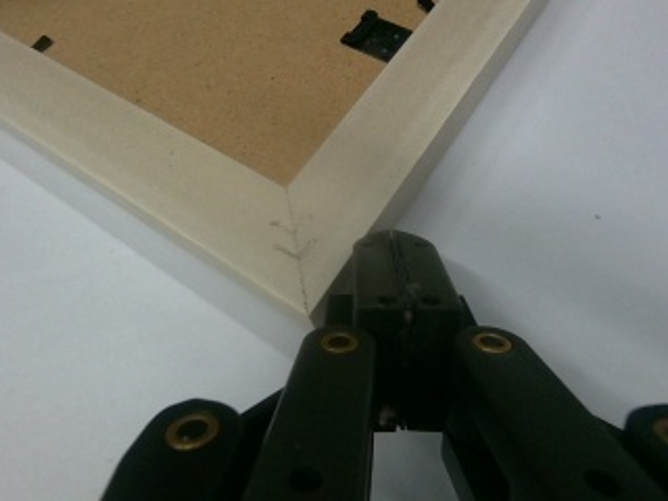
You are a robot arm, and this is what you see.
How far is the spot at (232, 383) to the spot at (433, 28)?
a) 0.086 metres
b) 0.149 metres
b) 0.149 metres
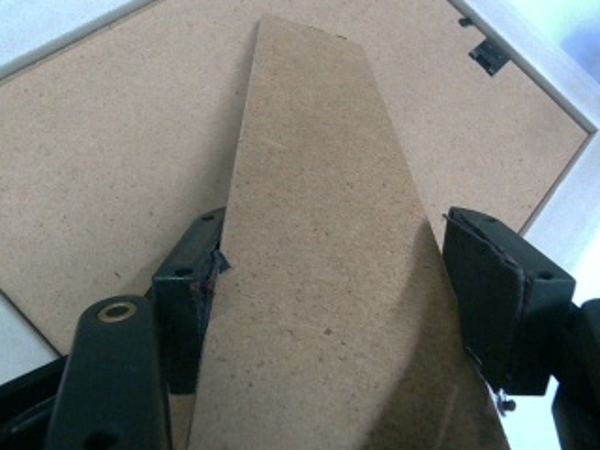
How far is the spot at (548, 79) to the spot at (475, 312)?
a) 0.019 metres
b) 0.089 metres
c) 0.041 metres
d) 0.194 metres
d) 0.194 metres
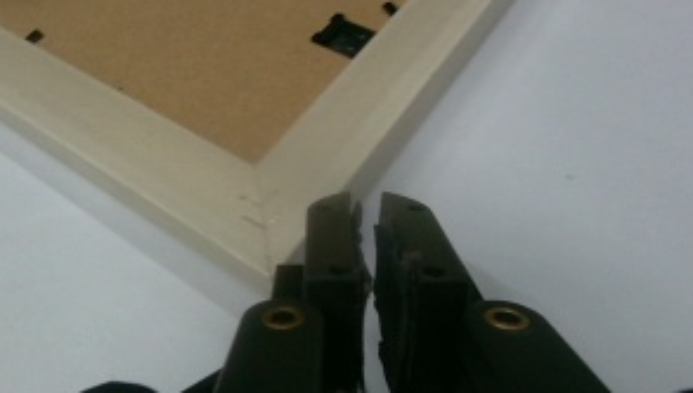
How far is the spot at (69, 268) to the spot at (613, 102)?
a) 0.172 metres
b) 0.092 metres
a) 0.172 metres
